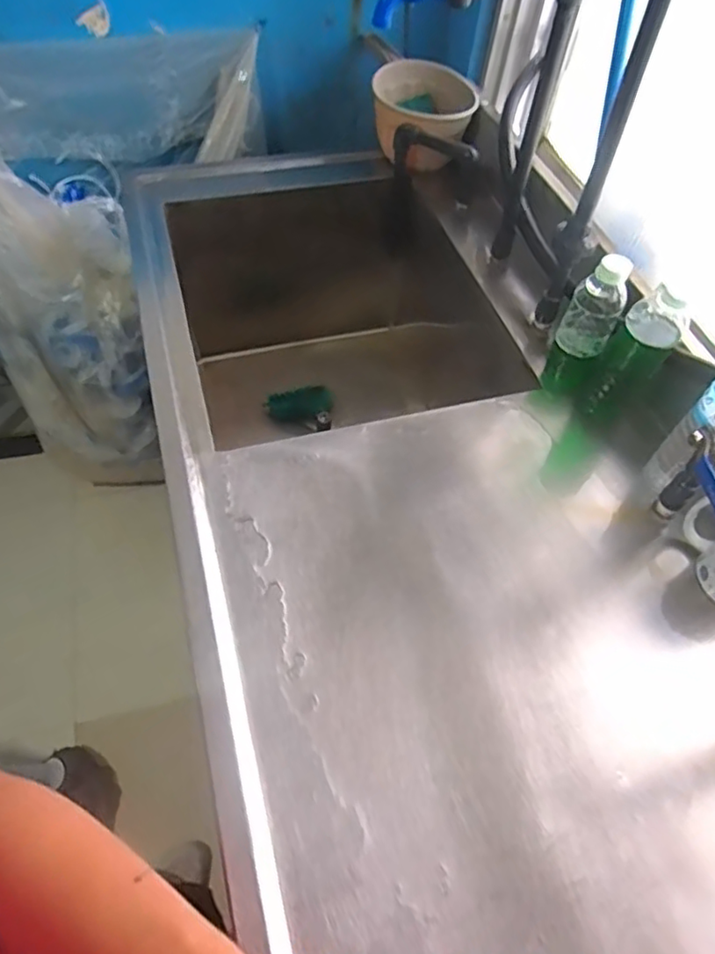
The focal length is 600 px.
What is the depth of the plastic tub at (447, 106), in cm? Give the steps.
Endpoints: (423, 59), (423, 172)
Actual span ≈ 19.7 cm
Apparent span = 172 - 59 = 113 px
Distance from the camera = focal length * actual span / apparent span = 600 * 19.7 / 113 = 104.6 cm
